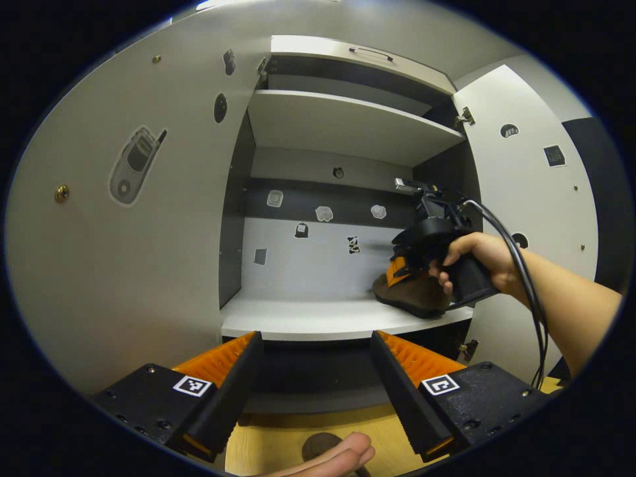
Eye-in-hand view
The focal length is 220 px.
**Question:** Figure out the depth difference between point <275, 346> and the closer point <201, 103>
**Answer:** Approximately 14.5 inches

**Question:** Quick one: depth of the shoe cabinet seen at <356, 125>?
**Answer:** Approximately 16.0 inches

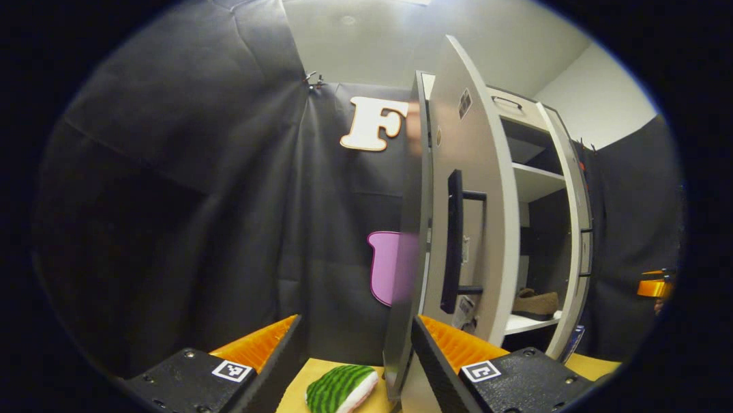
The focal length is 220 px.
**Question:** Figure out the depth difference between point <528, 187> and the closer point <245, 358>
**Answer:** Approximately 19.0 inches

**Question:** Quick one: depth of the white shoe cabinet seen at <541, 183>?
**Answer:** Approximately 19.9 inches

